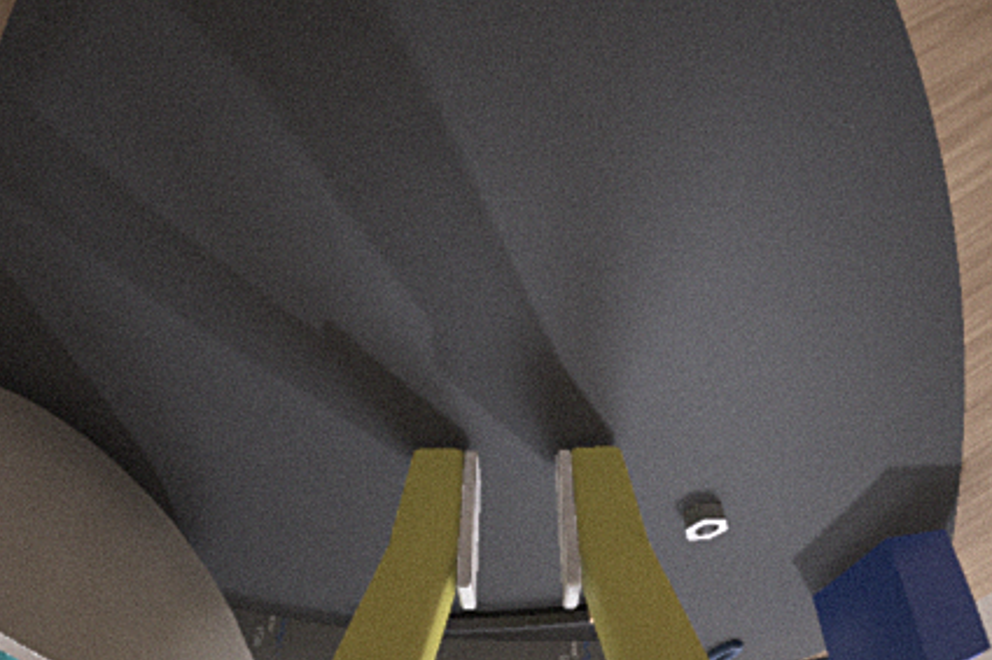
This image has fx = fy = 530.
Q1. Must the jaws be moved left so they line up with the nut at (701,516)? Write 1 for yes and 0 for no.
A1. 0

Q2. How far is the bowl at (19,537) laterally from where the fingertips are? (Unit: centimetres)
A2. Maybe 7.7 cm left.

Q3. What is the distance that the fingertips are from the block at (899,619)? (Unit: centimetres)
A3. 14.6 cm from the fingertips.

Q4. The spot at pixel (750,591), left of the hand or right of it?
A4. Right, no doubt.

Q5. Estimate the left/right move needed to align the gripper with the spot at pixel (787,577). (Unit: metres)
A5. About 0.094 m right.

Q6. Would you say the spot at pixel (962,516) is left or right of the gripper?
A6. That's right.

